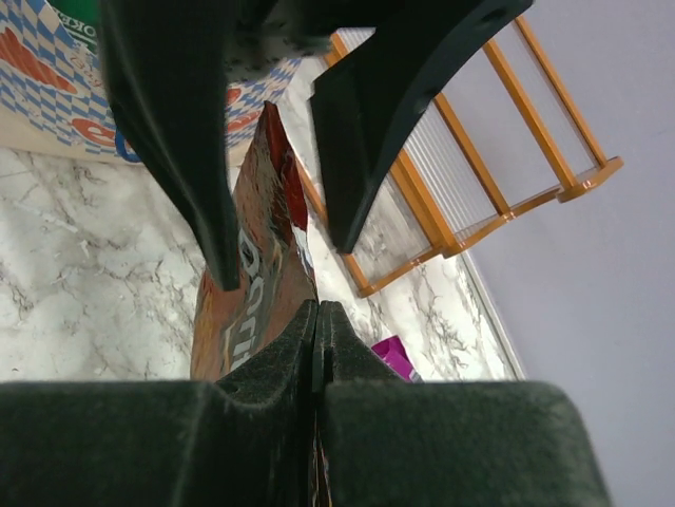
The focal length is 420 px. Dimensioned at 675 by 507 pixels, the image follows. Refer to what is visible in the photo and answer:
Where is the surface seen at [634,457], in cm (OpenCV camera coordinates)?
(43.8, 30.0, 61.0)

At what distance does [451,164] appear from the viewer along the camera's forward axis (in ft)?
1.872

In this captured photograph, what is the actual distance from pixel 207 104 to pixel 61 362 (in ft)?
1.331

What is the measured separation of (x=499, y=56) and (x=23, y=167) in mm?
498

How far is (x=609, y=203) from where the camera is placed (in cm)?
54.9

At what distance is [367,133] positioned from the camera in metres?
0.136

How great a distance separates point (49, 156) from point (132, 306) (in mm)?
187

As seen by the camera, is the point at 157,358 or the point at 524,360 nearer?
the point at 157,358

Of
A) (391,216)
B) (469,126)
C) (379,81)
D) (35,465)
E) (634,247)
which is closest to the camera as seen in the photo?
(35,465)

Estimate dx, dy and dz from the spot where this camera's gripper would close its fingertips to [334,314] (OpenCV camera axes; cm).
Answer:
(0.5, -0.1, -2.5)

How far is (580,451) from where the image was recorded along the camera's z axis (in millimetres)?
31

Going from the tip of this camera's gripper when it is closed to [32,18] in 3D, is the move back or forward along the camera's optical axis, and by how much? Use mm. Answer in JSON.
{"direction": "forward", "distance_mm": 91}

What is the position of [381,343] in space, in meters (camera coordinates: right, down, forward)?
(0.055, 0.117, 0.550)

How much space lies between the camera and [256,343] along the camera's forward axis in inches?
6.99

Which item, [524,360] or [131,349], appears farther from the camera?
[524,360]

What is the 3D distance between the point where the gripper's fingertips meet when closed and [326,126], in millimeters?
65

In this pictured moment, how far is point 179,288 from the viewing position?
0.472 m

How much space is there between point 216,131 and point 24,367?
40.5 centimetres

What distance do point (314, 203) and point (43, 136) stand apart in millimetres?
315

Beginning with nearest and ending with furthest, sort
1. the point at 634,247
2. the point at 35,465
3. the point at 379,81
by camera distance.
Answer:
the point at 35,465 → the point at 379,81 → the point at 634,247

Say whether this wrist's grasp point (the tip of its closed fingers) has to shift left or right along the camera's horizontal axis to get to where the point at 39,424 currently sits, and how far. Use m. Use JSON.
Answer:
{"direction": "left", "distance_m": 0.017}

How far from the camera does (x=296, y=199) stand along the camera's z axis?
0.547ft

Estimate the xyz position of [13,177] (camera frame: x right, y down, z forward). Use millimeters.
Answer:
(-336, -80, 423)

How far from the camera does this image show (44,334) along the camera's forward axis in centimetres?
39.6

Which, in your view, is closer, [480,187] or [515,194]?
[480,187]

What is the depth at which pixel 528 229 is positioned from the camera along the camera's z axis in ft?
2.115

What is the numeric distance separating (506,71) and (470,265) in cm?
38.9
